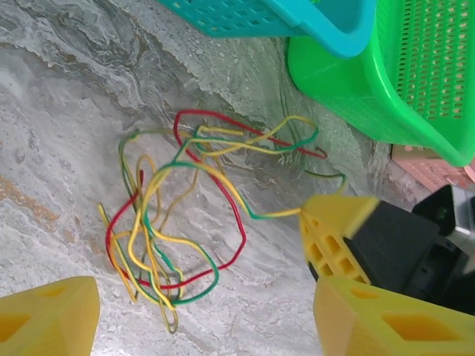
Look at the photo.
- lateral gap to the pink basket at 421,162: 274 mm to the right
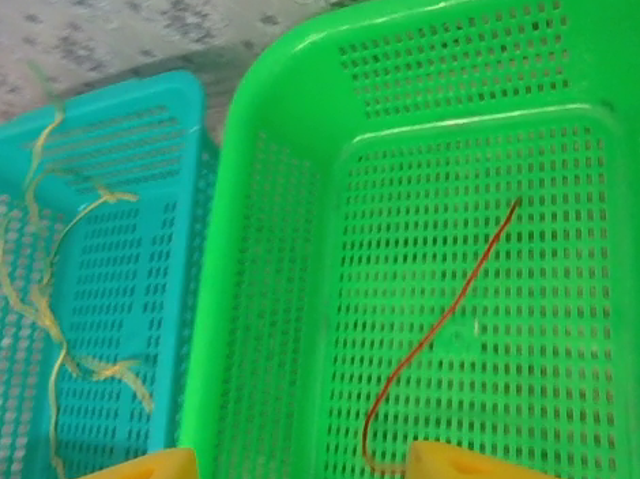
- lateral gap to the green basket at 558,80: 159 mm to the right
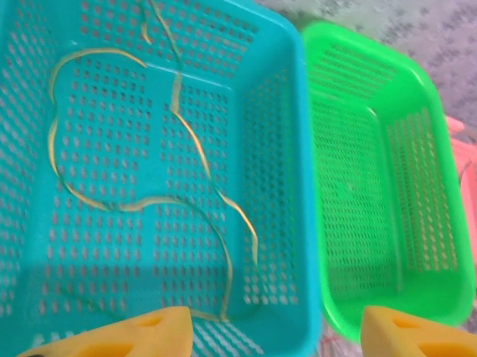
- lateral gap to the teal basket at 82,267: 174 mm to the left
